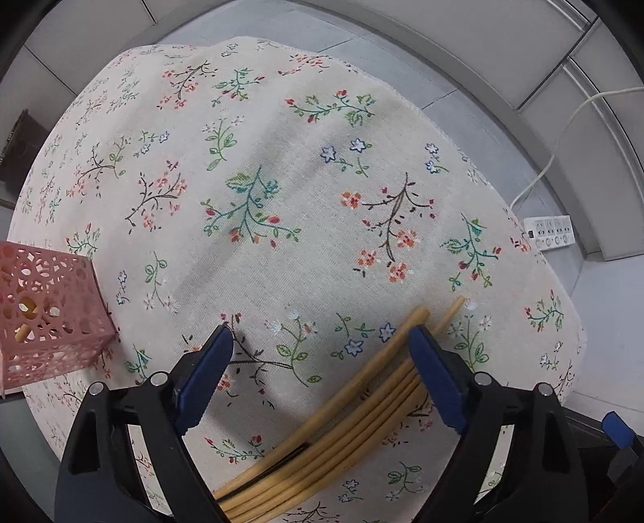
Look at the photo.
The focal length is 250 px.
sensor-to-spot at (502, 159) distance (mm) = 415
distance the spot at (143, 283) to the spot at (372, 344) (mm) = 142
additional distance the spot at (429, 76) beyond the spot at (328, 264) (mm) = 319
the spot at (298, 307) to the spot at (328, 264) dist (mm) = 26
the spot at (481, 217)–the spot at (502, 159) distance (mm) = 474
